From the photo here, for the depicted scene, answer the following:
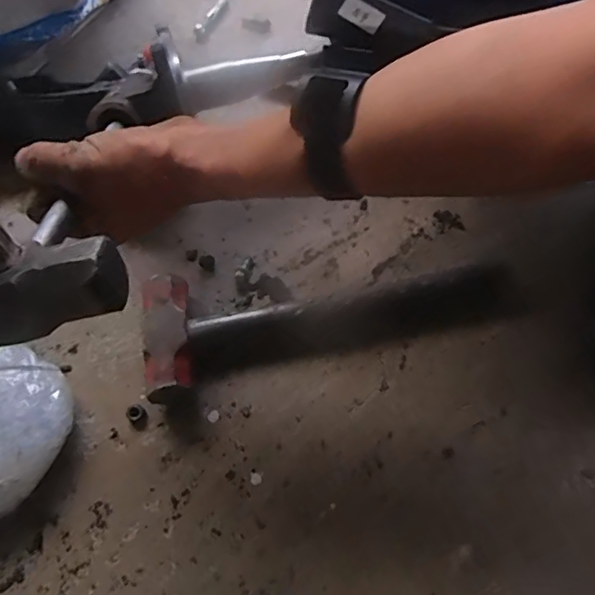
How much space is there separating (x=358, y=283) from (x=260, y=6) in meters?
0.386

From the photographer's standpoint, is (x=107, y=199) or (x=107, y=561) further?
(x=107, y=561)

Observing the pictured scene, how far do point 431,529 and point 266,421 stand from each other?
0.151 m

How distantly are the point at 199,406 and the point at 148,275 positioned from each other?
0.137m

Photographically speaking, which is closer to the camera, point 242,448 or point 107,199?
point 107,199

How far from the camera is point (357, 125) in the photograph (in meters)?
0.288

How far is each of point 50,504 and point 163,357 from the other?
147 mm

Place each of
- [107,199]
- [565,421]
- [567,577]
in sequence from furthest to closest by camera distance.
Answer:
[565,421] → [567,577] → [107,199]

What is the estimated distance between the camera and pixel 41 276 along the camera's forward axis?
242 millimetres

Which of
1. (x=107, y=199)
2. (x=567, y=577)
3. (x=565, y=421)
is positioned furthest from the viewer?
(x=565, y=421)

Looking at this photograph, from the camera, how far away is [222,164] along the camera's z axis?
0.324 m

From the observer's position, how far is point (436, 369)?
46.7 cm

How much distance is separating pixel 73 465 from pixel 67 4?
0.464 meters

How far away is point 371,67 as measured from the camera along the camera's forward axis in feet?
0.987

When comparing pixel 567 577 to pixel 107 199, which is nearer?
pixel 107 199

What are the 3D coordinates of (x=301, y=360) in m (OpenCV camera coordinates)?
(0.004, 0.054, 0.487)

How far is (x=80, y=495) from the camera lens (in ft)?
1.479

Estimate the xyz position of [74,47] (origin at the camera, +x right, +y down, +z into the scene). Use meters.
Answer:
(-0.266, -0.299, 0.670)

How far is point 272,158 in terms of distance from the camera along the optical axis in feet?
1.030

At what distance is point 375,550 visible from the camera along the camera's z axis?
1.362 feet

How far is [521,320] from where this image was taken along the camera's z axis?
468mm

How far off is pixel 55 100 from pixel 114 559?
0.381 m

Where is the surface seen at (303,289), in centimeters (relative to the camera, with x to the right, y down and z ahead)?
(0.6, -0.7, 51.2)
